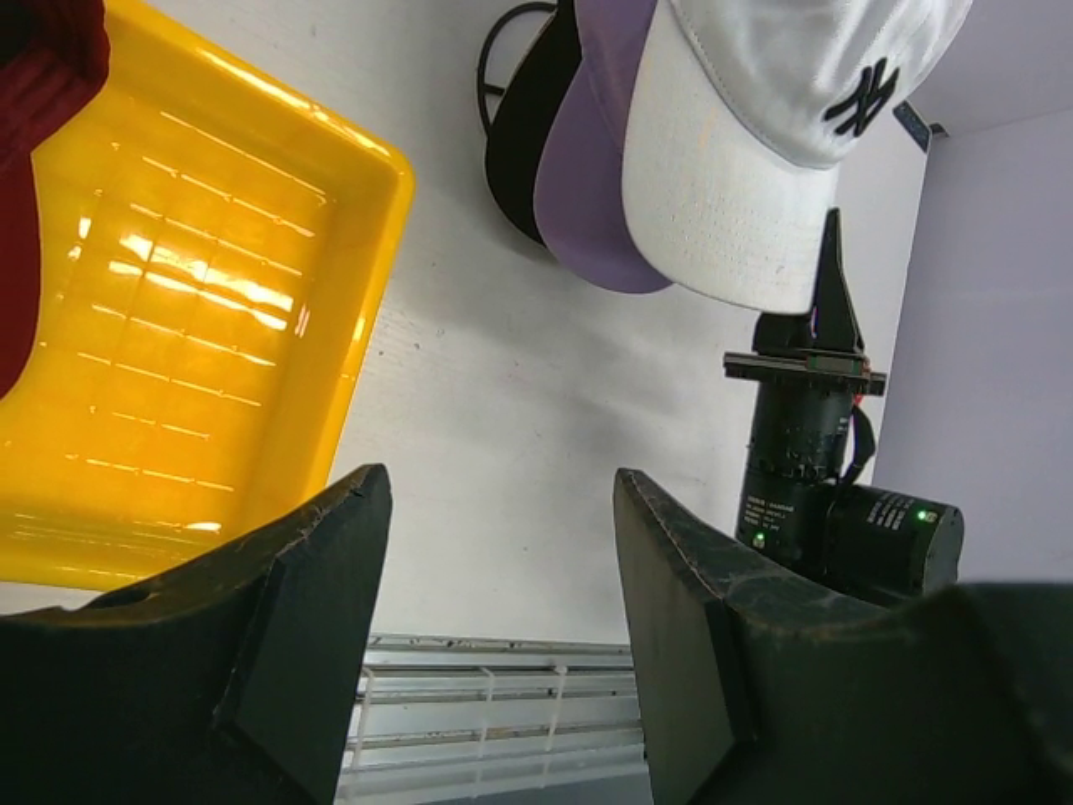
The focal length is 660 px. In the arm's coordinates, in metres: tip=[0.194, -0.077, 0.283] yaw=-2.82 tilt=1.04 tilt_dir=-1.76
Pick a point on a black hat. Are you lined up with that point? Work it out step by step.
Black hat: at (522, 118)
Where the gripper would land, going straight down: (204, 426)
Error right in the picture: about 0.158 m
Error up in the picture: about 0.180 m
Picture right, in the arm's axes = (cos(yaw), sin(yaw)) = (cos(-2.82), sin(-2.82)) = (-0.949, -0.316)
Picture up, in the arm's axes = (-sin(yaw), cos(yaw)) = (0.316, -0.949)
Move = error right * picture right + error up * picture up = 0.158 * (-0.949, -0.316) + 0.180 * (0.316, -0.949) = (-0.093, -0.221) m
New position = tip + move = (0.194, -0.077) + (-0.093, -0.221) = (0.101, -0.298) m
Length of the move = sqrt((-0.093)^2 + (-0.221)^2) = 0.240 m
Lined up (within 0.02 m)? 0.240 >= 0.02, so no
